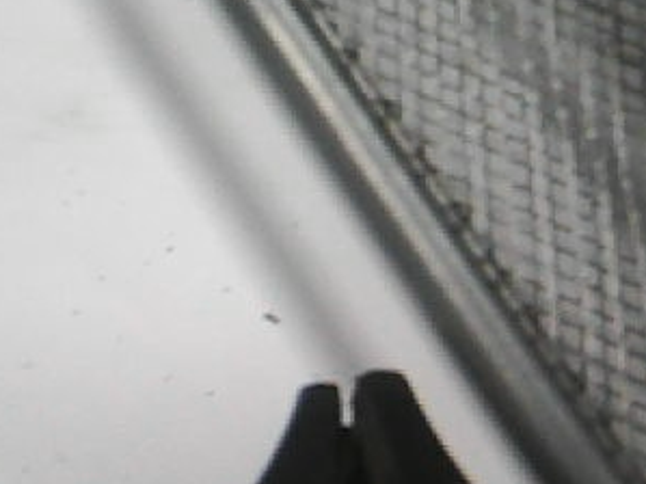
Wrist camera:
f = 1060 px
Question: What depth does the camera see the point at column 616, row 370 at? Report lengths in meters.
Answer: It's about 0.201 m away.

Question: If I'm looking through this camera, how far away is the point at column 29, row 115? Report lengths in meters.
Answer: Estimated at 0.207 m.

Question: I want to know how far the point at column 433, row 55 is from the camera. Report lengths in meters.
Answer: 0.207 m.

